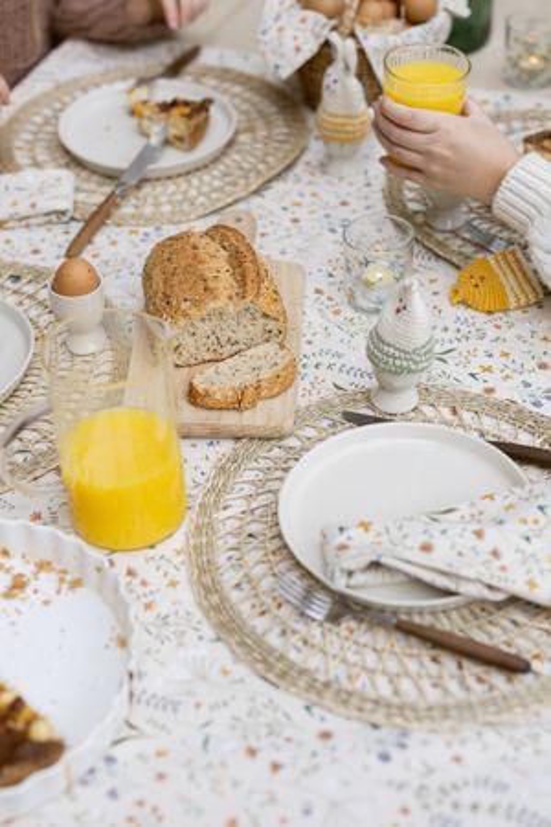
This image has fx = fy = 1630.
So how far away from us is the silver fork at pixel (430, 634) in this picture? Looks like 1.168 metres.
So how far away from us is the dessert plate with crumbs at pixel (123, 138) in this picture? Looks like 1.771 metres.
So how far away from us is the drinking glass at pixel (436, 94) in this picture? Looks like 1.538 metres.
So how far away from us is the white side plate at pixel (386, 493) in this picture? Looks like 1.291 metres.
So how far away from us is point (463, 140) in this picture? Looks like 1.517 metres.
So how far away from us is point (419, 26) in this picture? Looks like 1.717 metres.
